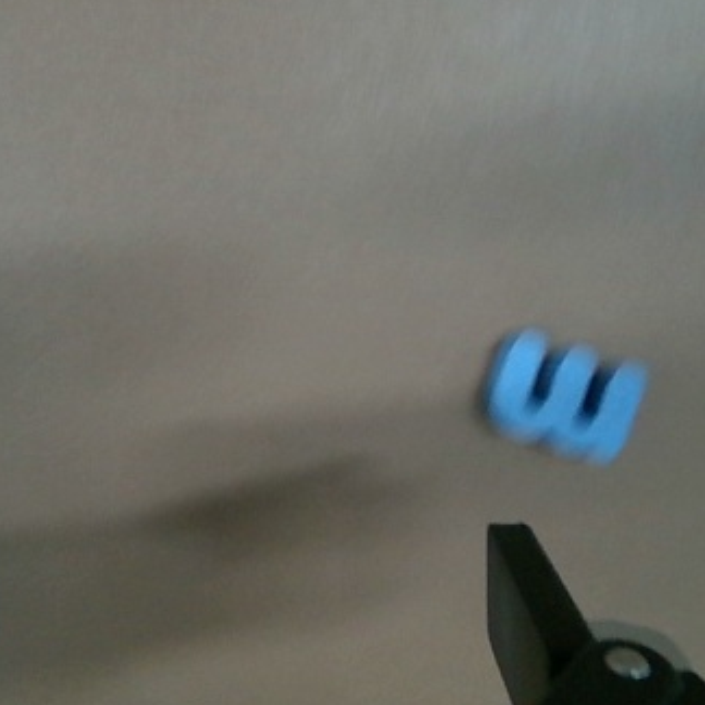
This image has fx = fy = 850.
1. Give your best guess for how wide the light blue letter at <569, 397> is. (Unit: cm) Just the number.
2.6
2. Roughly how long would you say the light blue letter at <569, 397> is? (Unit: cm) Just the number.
4.0
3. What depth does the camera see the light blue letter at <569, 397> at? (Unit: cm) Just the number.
21.2
